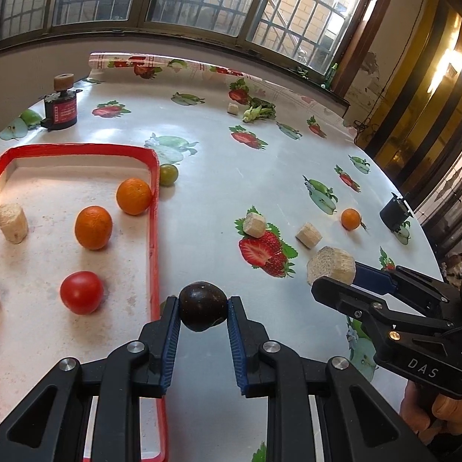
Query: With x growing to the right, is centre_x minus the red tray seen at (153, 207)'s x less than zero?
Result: no
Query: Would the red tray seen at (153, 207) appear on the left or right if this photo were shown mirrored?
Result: right
